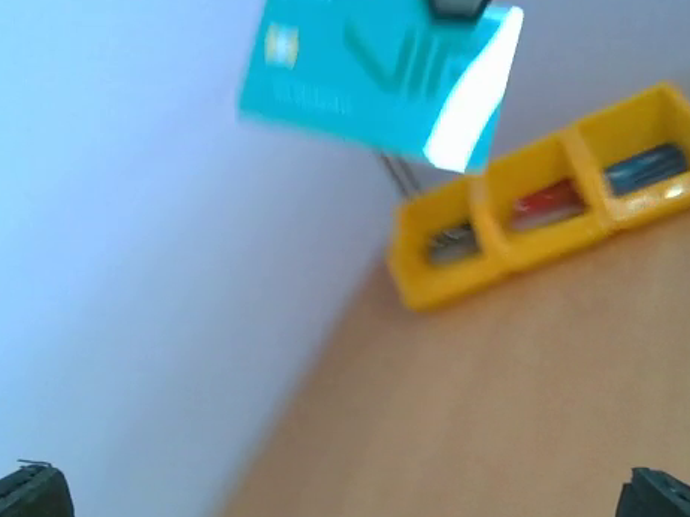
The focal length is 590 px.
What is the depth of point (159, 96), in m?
0.664
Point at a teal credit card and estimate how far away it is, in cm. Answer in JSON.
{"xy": [353, 62], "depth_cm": 18.7}
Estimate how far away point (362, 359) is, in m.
0.716
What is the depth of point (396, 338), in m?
0.710
